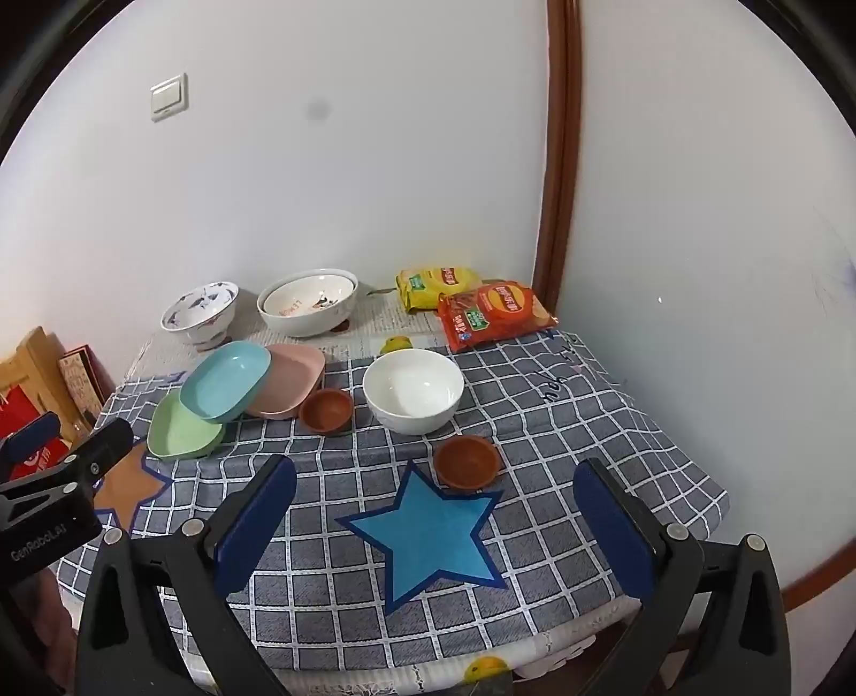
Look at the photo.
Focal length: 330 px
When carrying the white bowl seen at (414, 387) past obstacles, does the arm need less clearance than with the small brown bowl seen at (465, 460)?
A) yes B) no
B
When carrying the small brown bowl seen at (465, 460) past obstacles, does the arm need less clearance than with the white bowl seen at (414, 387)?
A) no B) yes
B
